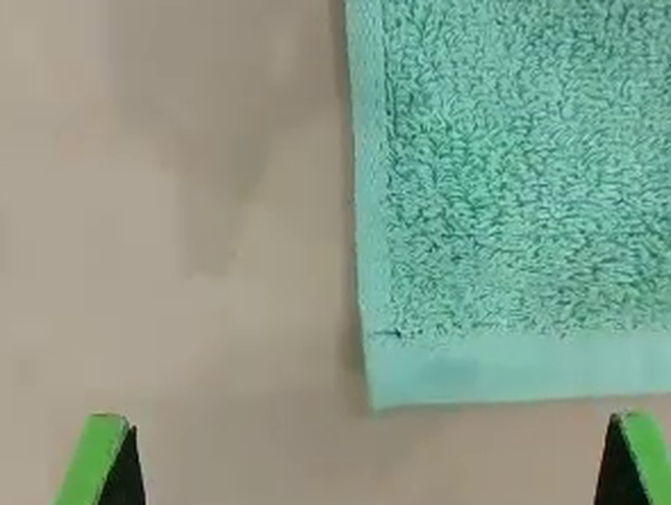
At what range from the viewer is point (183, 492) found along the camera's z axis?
195mm

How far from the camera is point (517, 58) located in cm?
14.9

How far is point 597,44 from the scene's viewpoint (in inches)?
5.78

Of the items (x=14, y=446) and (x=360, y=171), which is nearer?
(x=360, y=171)

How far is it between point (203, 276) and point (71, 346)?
3.7 cm

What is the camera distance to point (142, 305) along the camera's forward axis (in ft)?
0.567

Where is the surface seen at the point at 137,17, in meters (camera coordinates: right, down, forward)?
(-0.037, -0.044, 0.147)

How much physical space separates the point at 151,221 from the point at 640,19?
10.4cm

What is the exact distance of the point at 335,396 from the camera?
0.594ft

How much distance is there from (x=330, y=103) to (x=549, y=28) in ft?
0.143

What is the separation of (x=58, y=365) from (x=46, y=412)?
0.015 metres

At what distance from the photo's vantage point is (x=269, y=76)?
0.496 feet

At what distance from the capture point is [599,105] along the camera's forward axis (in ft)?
0.499

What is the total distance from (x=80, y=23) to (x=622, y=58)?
0.104 m

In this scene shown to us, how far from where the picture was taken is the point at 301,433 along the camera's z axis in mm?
186

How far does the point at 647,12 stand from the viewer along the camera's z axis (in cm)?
14.3

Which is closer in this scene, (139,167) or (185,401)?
(139,167)

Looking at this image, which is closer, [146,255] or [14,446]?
[146,255]

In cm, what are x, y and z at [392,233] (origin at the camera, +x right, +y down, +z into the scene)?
(1.1, -0.4, 16.4)

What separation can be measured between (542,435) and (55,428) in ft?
0.379

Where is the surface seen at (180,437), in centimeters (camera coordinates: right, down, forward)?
(-3.6, 4.4, 18.8)
